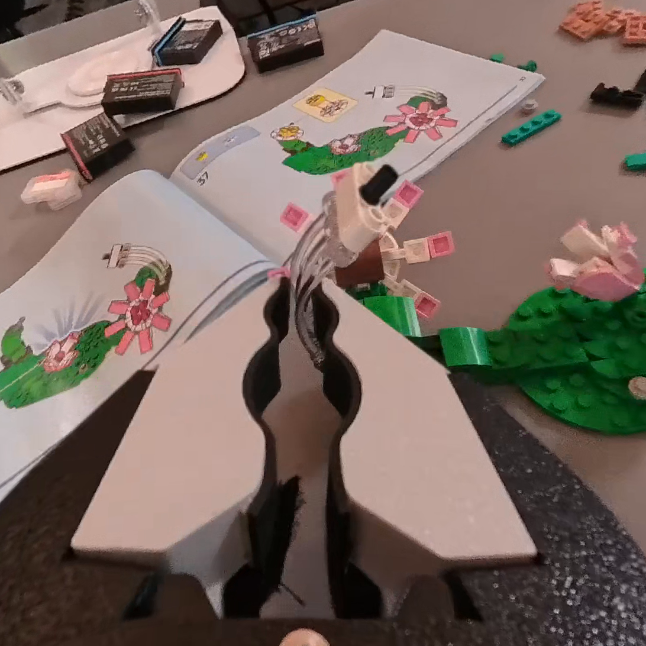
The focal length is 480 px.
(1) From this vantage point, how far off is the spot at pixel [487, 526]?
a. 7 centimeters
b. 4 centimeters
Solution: a
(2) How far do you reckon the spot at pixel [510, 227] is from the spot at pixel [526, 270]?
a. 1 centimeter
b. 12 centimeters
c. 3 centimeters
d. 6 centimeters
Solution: c
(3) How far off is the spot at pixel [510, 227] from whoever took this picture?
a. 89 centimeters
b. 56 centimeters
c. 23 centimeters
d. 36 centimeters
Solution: c
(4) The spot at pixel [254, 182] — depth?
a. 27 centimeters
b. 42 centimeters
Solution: a
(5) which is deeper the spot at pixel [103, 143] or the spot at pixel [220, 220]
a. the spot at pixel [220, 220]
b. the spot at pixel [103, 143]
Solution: b
